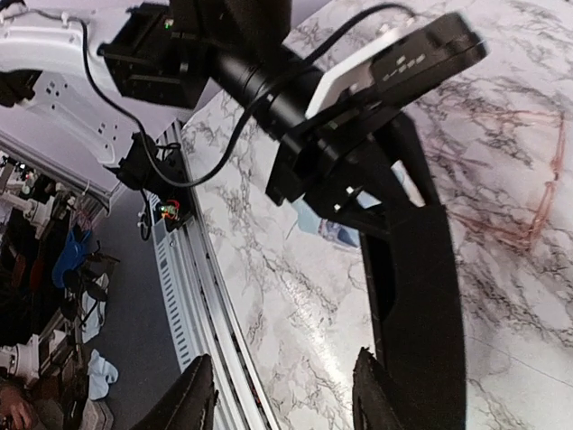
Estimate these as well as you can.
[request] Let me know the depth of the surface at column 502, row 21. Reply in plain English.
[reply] It's roughly 33.0 cm from the lens.
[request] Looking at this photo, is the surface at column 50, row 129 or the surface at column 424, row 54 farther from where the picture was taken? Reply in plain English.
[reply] The surface at column 50, row 129 is the farther one.
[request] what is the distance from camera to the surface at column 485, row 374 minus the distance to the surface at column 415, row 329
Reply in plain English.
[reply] The surface at column 485, row 374 is 7.9 cm farther back.
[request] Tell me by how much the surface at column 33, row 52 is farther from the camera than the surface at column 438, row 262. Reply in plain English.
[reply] The surface at column 33, row 52 is farther by 4.5 cm.
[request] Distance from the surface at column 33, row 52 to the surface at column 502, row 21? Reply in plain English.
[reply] Close to 59.4 cm.
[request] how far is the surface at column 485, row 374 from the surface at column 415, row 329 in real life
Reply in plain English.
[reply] Around 16.5 cm, point to point.
